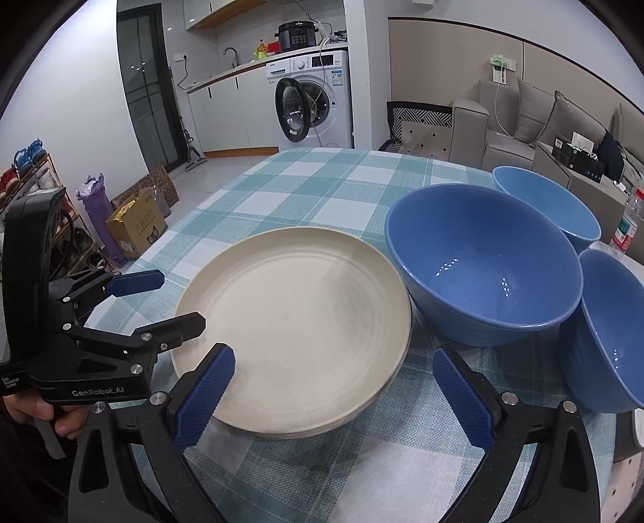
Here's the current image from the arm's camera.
the spot at pixel (481, 112) depth (from camera): 83 cm
less depth (the spot at pixel (545, 290) vs the spot at pixel (294, 183)): the spot at pixel (545, 290)
closer: the spot at pixel (481, 161) or the spot at pixel (237, 87): the spot at pixel (481, 161)
distance between the spot at pixel (545, 290) and the spot at pixel (408, 73): 206 cm
straight-line distance the spot at pixel (481, 112) to the spot at pixel (143, 299): 140 cm
Euclidean the spot at pixel (294, 183)–the spot at pixel (237, 87): 197 cm
farther target (the spot at pixel (408, 73), the spot at pixel (143, 299)): the spot at pixel (408, 73)
